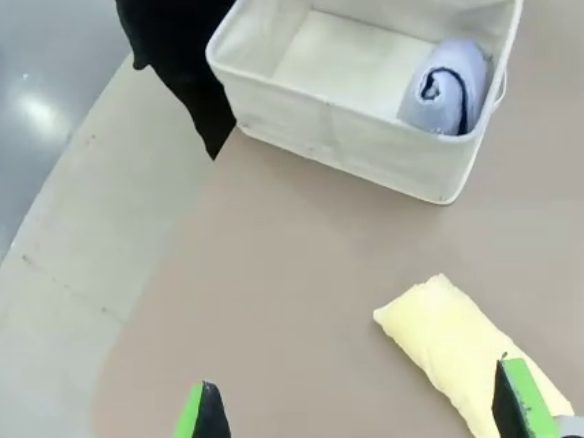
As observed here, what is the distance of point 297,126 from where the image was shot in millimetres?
514

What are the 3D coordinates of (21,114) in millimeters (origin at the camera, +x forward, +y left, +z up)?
(1860, 1144, 452)

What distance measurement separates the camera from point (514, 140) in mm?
546

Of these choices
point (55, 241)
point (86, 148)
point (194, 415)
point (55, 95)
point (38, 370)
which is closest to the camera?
point (194, 415)

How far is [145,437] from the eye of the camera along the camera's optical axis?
1.643 feet

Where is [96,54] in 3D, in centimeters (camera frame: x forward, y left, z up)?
(189.1, 81.5, 69.2)

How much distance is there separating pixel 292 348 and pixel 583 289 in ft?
1.079

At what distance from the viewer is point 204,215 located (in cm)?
57.6

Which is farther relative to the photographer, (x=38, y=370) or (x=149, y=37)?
(x=38, y=370)

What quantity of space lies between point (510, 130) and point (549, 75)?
0.107 metres

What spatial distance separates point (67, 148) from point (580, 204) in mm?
1719

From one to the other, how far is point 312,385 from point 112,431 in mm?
238

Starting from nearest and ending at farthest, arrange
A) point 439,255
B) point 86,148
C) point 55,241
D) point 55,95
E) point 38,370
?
point 439,255
point 38,370
point 55,241
point 86,148
point 55,95

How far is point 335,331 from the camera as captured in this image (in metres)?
0.510

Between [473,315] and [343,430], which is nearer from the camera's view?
[473,315]

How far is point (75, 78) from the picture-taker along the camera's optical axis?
1.865m

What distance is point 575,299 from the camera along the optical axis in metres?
0.478

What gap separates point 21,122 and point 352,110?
6.139 feet

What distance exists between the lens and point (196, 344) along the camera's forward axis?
1.732 ft

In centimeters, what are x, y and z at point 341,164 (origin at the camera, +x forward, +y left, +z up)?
(54.9, -5.4, 6.0)

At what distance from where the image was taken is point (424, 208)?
0.538 metres

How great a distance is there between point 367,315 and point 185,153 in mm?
1255

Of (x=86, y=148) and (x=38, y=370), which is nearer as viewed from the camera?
(x=38, y=370)
